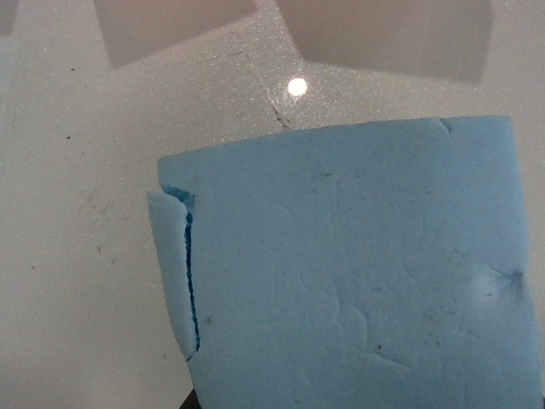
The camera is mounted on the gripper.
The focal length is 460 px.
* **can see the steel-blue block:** Yes
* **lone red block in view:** No
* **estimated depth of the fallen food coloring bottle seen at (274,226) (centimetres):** No fallen food coloring bottle in this image
